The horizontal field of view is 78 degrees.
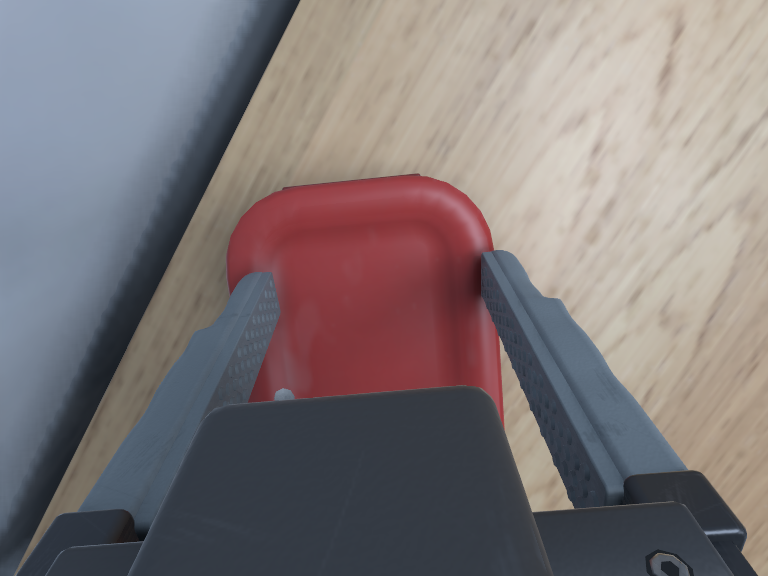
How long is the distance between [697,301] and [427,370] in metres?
0.16

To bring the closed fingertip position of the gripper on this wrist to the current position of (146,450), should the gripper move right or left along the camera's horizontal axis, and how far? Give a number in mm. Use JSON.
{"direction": "left", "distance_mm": 43}

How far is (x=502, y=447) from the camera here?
0.139 ft

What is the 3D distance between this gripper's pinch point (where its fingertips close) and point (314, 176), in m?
0.09

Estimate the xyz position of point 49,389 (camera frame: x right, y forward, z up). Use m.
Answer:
(-0.164, 0.233, -0.050)

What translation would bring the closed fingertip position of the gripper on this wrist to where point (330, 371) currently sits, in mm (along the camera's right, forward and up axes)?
(-18, 13, -34)

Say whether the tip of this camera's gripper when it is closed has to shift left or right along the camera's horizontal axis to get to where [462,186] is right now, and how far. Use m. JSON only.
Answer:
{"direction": "right", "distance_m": 0.040}

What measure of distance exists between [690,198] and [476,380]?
0.486 feet

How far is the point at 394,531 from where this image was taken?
35 millimetres

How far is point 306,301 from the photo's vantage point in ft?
0.58

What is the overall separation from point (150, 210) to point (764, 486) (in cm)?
35.4

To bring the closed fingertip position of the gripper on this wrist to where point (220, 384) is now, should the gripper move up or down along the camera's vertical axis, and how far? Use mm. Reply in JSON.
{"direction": "down", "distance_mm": 24}

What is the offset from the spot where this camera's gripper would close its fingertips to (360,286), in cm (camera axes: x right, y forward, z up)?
(-0.7, 0.6, -0.1)

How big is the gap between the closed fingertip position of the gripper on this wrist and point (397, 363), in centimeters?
3.3

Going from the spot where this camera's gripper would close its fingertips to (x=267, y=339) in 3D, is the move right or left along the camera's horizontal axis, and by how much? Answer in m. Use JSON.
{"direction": "left", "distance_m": 0.035}

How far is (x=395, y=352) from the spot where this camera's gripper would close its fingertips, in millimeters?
29

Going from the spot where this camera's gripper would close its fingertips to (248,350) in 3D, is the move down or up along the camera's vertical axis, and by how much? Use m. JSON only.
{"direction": "down", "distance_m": 0.019}

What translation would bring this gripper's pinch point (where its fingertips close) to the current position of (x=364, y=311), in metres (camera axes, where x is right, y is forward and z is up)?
(-0.005, 0.008, -0.011)

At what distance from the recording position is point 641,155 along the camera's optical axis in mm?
227

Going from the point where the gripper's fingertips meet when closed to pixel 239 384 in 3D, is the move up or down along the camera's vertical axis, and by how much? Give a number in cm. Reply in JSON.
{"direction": "down", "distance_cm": 2.7}
